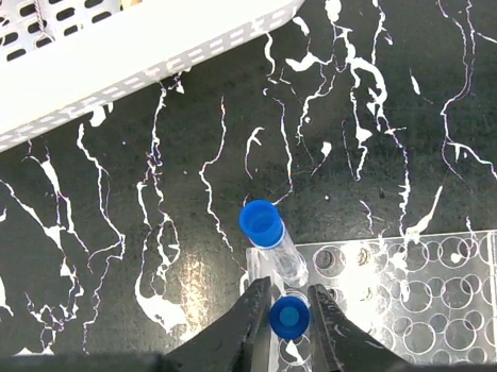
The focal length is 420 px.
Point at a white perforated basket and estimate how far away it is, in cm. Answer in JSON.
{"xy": [27, 79], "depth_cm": 11.2}
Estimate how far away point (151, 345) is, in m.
0.216
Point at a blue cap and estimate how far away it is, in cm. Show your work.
Pixel: (261, 224)
Endpoints: (250, 202), (272, 246)
Size in pixels = sqrt((272 - 250)^2 + (246 - 202)^2) = 49 px
True size ≈ 1.6 cm
Distance = focal length * true size / size in pixels = 420 * 1.6 / 49 = 13.7 cm
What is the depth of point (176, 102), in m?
0.219
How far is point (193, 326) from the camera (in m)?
0.217
